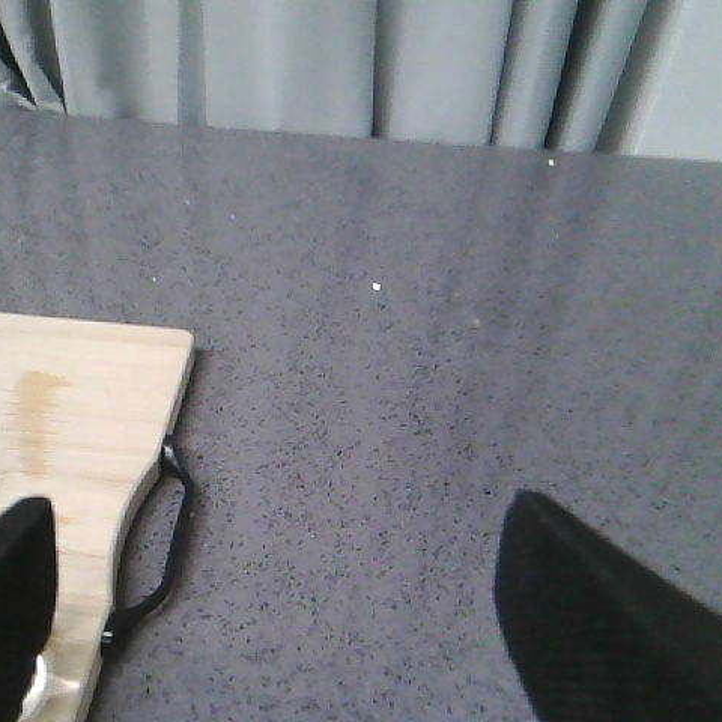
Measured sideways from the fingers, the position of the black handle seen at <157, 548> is 5.9 cm left.
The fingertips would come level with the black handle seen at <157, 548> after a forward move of 18.6 cm.
